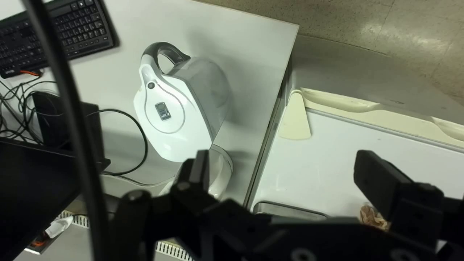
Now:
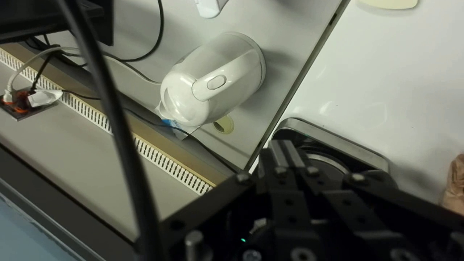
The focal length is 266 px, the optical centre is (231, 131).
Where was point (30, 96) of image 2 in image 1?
[47, 229]
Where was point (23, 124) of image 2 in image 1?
[46, 254]
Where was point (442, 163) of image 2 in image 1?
[357, 209]
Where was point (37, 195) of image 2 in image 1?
out of view
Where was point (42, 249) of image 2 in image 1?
out of view
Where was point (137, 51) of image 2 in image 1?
[128, 165]
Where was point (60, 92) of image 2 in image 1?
[71, 217]
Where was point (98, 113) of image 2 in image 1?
hidden
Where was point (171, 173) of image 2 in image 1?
[180, 257]
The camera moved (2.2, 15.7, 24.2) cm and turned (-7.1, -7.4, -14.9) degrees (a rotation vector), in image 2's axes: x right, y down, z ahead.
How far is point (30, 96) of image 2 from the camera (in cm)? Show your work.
Same point in image 1: (47, 229)
Lens distortion: small
Corrected for the turn = (47, 229) rotated by (7.1, 7.4, 14.9) degrees = (85, 147)
Disparity in x = 85 - 30 = 55 px
Pixels from centre = 85 - 231 = -146 px
Depth = (focal length * move right - pixels from centre * move ahead) / disparity = (266 * 2.2 - (-146) * 24.2) / 55 = (585.2 - (-3533.2)) / 55 = 4118.4 / 55 = 74.9 cm
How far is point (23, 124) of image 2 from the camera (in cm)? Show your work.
Same point in image 1: (46, 254)
Lens distortion: small
Corrected for the turn = (46, 254) rotated by (7.1, 7.4, 14.9) degrees = (80, 168)
Disparity in x = 80 - 23 = 57 px
Pixels from centre = 80 - 231 = -151 px
Depth = (focal length * move right - pixels from centre * move ahead) / disparity = (266 * 2.2 - (-151) * 24.2) / 57 = (585.2 - (-3654.2)) / 57 = 4239.4 / 57 = 74.4 cm
